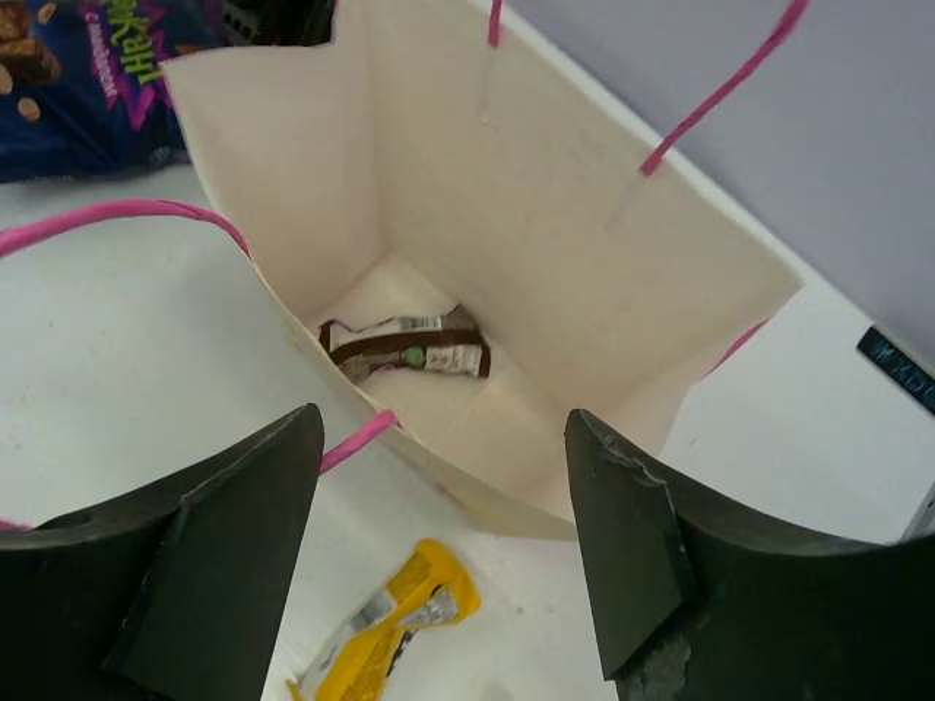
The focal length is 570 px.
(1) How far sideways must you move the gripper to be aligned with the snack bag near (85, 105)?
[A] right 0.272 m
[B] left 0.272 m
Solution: B
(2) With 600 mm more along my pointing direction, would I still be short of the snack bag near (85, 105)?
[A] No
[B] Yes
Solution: A
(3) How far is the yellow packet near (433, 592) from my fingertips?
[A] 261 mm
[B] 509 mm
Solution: A
